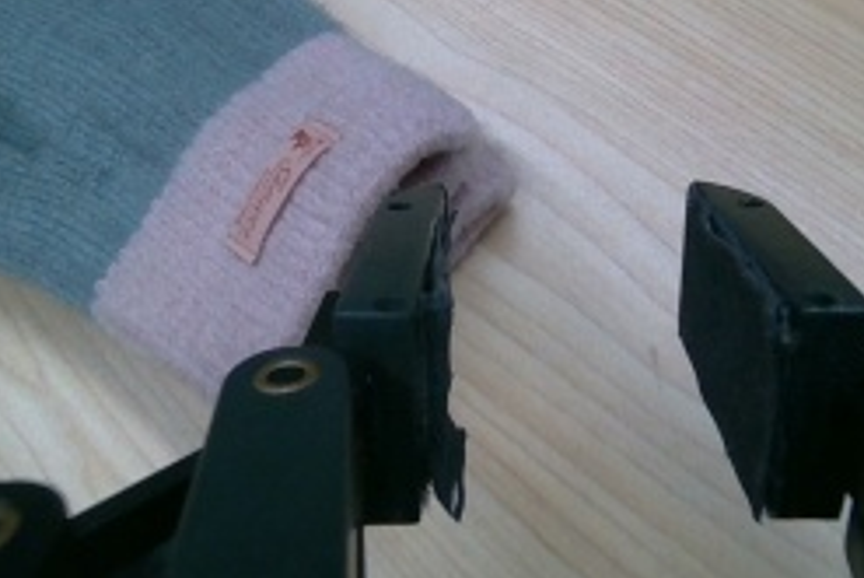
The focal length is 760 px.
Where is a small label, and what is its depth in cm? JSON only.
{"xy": [309, 141], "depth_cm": 15.7}
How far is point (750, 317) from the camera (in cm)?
8.1
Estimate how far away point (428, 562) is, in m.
0.16
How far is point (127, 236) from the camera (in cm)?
16.5
